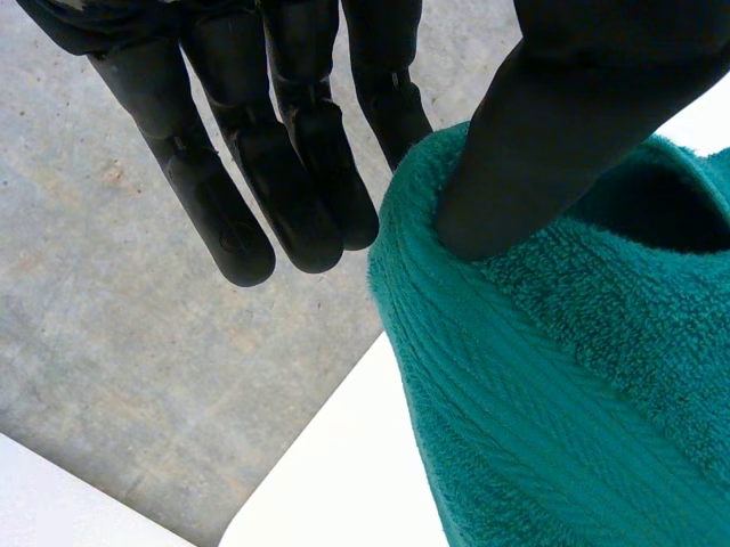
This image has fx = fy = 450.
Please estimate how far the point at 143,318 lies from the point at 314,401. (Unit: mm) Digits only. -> 258
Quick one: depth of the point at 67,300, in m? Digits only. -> 0.544
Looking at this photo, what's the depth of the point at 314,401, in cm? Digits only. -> 64.9
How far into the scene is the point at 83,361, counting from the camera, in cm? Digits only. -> 55.4
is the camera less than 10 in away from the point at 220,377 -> no
